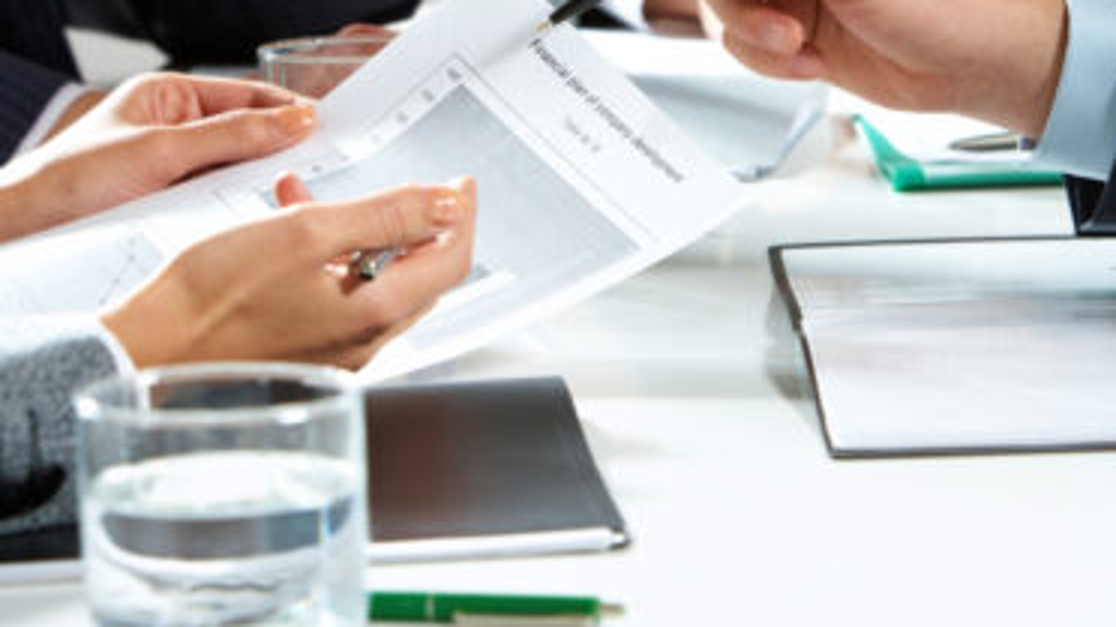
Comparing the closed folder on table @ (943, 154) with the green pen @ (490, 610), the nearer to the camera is the green pen.
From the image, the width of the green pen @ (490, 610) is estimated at 1 cm.
